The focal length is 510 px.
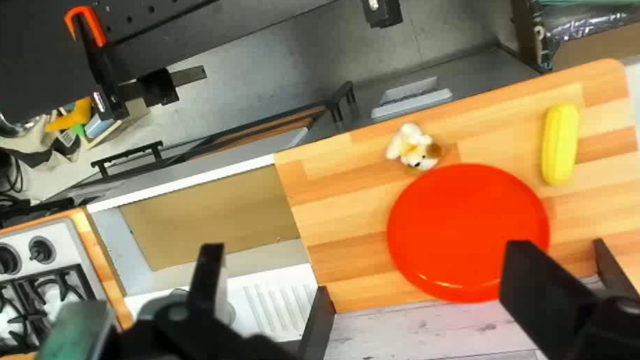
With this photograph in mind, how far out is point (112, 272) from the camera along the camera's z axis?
33.16 inches

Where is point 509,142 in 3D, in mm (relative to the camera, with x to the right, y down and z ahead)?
(216, -42, 608)

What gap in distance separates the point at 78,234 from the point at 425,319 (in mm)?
584

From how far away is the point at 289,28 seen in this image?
1.18 m

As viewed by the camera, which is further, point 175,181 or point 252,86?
point 252,86

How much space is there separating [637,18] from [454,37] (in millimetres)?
420

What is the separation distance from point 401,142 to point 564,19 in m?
0.33

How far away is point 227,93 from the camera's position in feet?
4.14

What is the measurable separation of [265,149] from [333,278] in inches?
8.38

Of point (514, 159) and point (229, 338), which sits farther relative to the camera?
point (514, 159)

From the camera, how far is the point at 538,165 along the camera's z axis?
0.61m

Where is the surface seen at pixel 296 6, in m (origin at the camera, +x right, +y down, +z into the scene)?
(-0.023, -0.164, 0.490)

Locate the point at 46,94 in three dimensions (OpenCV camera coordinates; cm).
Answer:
(-32.0, -10.0, 57.8)

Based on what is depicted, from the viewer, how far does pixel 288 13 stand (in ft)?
1.62

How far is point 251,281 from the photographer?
75.0 cm

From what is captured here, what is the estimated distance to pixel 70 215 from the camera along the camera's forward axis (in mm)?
834

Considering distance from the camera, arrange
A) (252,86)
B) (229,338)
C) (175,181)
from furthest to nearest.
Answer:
(252,86) → (175,181) → (229,338)

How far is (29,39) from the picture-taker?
56.2cm

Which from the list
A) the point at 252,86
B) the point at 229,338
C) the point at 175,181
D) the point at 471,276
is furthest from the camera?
the point at 252,86

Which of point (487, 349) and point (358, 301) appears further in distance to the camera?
point (358, 301)

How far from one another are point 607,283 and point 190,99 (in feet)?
3.29

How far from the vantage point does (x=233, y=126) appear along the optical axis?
1289 mm

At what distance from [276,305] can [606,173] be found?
45.9cm
